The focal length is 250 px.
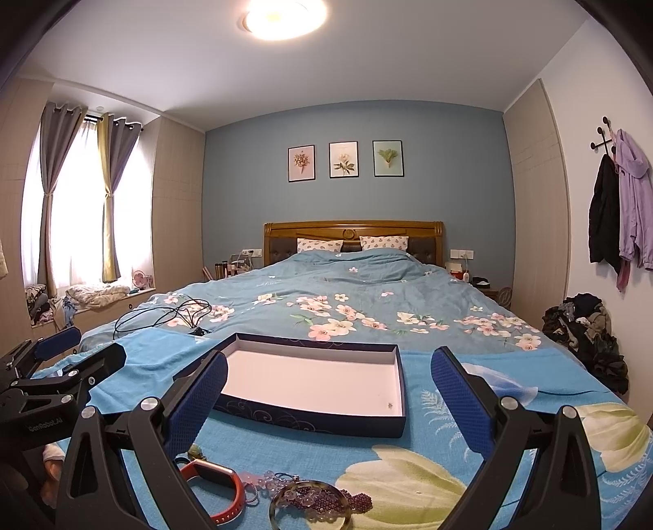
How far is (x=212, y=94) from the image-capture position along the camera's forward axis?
1768 mm

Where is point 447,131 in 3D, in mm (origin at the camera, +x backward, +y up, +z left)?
(-2047, 1580, -1253)

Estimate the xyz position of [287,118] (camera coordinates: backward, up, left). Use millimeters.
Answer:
(-2391, 1864, 462)

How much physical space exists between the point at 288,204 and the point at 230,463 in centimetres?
259.9

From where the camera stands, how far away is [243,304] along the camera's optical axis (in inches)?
42.26

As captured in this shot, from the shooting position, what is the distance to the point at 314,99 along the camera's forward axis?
2.16 m

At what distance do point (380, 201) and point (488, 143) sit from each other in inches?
56.08

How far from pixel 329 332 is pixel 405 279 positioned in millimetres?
1186

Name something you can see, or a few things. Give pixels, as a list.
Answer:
- bangle [310,504]

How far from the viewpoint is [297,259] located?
7.116 feet

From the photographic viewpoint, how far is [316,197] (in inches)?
97.69

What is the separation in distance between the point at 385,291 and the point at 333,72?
78.05 inches

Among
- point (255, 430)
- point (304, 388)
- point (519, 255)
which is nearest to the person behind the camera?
point (255, 430)

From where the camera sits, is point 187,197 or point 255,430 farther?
point 187,197

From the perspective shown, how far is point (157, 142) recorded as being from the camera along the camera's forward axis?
190.6 cm

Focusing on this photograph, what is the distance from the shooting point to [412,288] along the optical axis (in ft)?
4.26

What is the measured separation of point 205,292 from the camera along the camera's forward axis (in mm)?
1267

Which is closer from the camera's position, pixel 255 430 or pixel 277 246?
pixel 255 430
